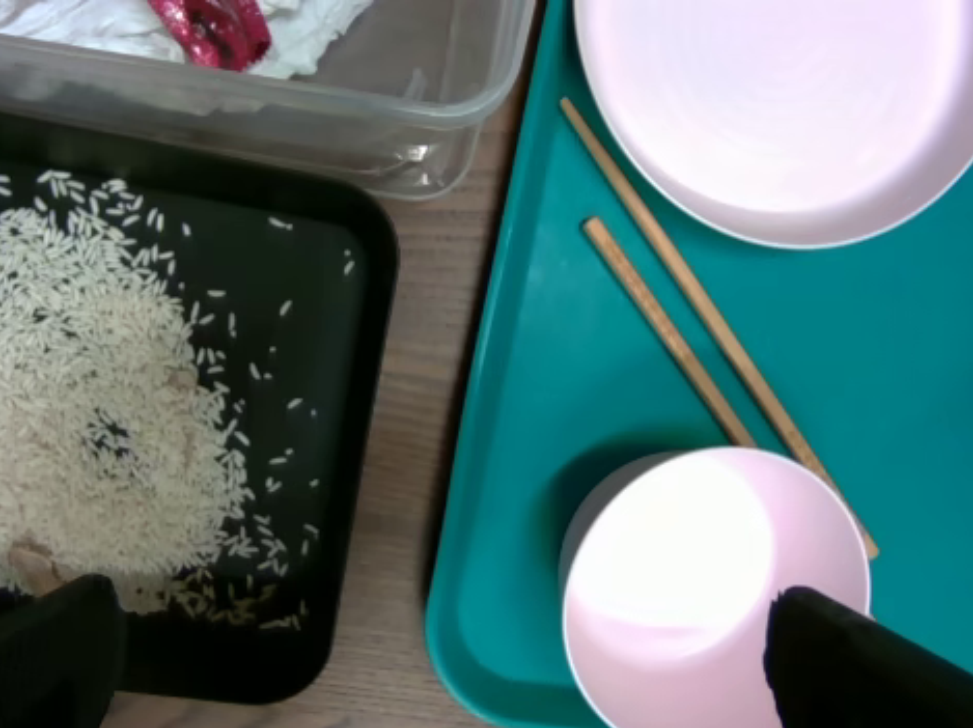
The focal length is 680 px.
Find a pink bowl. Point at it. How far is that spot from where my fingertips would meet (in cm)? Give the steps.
Where the fingertips would meet: pixel (440, 614), depth ≈ 9.5 cm
Pink bowl: pixel (710, 527), depth ≈ 28.9 cm
Ahead = object depth - fingertip depth = 28.9 - 9.5 = 19.4 cm
Right of the fingertips ≈ 11.4 cm
Down from the fingertips ≈ 3.2 cm
Total distance = √(ahead² + right² + down²) = √(19.4² + 11.4² + 3.2²) = 22.7 cm
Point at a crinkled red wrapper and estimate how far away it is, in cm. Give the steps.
Position in the image: (231, 50)
Edges: (173, 35), (268, 35)
Span in the image = 268 - 173 = 95 px
Physical span ≈ 3.2 cm
Distance from the camera = focal length × physical span / span in the image = 680 × 3.2 / 95 = 22.9 cm
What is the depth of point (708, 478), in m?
0.282
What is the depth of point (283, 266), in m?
0.265
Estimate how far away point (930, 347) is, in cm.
30.2
